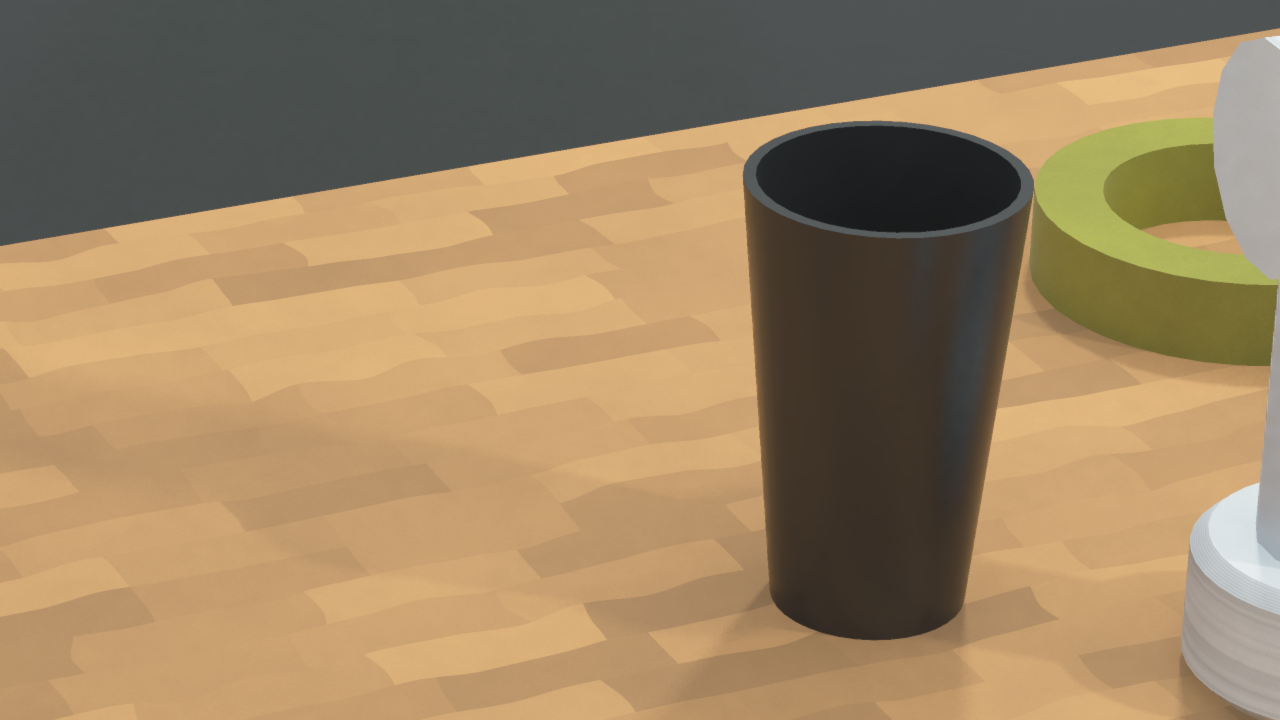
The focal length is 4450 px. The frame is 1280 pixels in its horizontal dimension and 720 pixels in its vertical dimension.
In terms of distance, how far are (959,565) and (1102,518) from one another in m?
0.069

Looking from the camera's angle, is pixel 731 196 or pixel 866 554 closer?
pixel 866 554

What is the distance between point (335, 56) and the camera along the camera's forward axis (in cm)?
329.0

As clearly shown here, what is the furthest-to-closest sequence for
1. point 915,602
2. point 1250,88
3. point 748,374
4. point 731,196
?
point 731,196, point 748,374, point 915,602, point 1250,88

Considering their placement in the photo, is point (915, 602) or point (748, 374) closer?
point (915, 602)

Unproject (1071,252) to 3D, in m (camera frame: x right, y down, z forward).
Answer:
(0.117, -0.029, 1.210)

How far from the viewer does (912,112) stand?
1.345 meters

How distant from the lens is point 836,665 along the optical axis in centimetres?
104.5

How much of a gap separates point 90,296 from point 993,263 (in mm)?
307

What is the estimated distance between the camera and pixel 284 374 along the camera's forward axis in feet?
3.858

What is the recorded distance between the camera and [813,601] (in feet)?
3.462

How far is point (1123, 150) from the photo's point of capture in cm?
126.2

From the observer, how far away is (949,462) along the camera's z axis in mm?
1036

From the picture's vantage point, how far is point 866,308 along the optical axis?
3.309ft

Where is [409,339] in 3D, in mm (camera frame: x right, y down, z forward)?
(-62, -6, 1197)

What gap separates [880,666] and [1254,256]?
13.5 centimetres

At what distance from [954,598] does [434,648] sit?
0.125 metres
